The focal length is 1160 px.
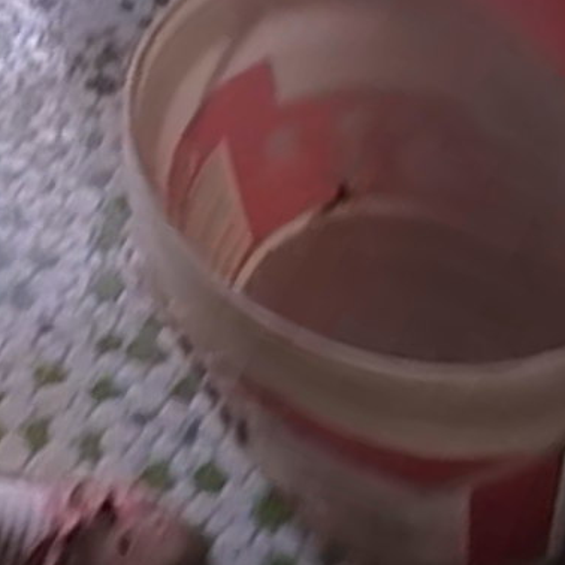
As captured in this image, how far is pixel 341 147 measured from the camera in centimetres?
89.6

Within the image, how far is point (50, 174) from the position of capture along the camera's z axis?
42.02 inches

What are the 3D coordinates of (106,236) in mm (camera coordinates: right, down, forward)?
(-152, -40, 1019)

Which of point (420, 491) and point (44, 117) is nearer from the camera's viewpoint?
point (420, 491)

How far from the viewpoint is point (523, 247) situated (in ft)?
3.057

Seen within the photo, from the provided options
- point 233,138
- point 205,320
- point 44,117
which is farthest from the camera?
point 44,117

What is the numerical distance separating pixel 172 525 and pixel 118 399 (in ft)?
0.432

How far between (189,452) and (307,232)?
0.768ft

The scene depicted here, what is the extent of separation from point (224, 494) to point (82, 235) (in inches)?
11.53

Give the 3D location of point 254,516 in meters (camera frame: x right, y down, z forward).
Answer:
(-0.019, 0.163, 0.832)

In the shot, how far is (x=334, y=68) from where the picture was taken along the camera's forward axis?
2.824ft

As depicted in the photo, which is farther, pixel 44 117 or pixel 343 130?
pixel 44 117

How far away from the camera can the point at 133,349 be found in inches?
36.95

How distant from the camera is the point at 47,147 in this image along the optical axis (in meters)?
1.093

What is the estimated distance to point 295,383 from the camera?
2.069ft

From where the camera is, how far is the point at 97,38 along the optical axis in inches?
47.50

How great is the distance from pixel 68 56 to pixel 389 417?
729 mm

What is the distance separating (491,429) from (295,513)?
0.282 metres

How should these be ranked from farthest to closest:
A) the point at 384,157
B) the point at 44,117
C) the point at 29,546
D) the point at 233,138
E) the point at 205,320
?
the point at 44,117
the point at 384,157
the point at 233,138
the point at 29,546
the point at 205,320

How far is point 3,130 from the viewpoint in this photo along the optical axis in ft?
3.674

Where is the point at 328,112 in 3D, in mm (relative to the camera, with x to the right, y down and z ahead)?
(35, -131, 888)

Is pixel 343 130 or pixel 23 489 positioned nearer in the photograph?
pixel 23 489

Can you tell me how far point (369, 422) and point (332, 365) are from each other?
0.048 meters
